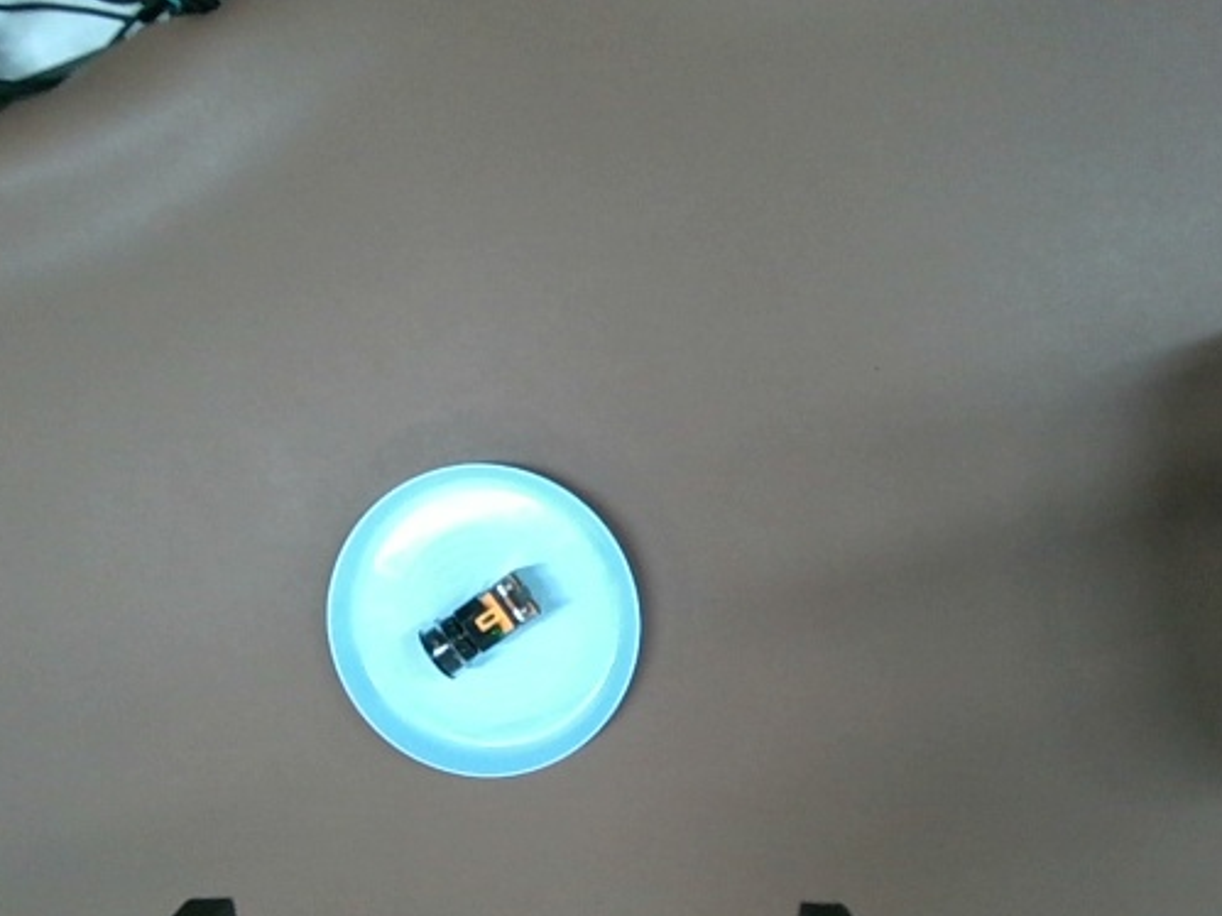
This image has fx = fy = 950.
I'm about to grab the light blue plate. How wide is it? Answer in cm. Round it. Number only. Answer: 18
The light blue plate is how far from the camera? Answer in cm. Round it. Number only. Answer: 56
